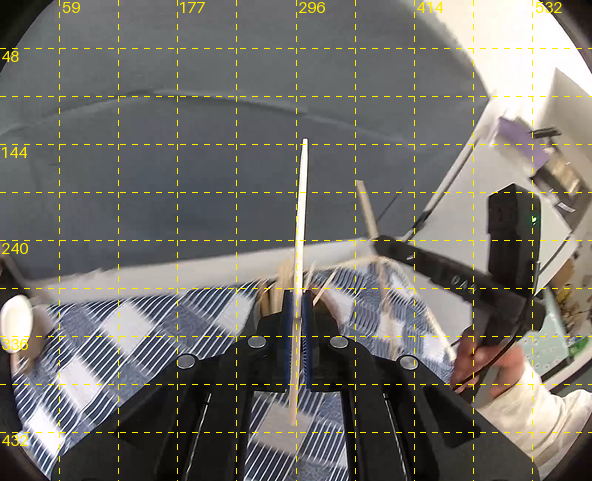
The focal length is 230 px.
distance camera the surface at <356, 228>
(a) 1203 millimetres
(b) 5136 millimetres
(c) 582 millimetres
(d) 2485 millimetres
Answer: c
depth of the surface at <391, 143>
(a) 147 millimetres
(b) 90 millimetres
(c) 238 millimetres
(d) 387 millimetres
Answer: d
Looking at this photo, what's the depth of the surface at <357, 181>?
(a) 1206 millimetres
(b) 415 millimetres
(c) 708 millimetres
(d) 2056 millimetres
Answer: b
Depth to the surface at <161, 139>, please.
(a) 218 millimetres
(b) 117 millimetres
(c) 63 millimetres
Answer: a
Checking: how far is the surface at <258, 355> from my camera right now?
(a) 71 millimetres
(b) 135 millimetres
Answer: a
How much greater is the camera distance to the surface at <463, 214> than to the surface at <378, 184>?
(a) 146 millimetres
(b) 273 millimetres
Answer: a
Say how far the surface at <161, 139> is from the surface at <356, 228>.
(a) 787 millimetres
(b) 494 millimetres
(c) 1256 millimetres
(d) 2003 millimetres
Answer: b
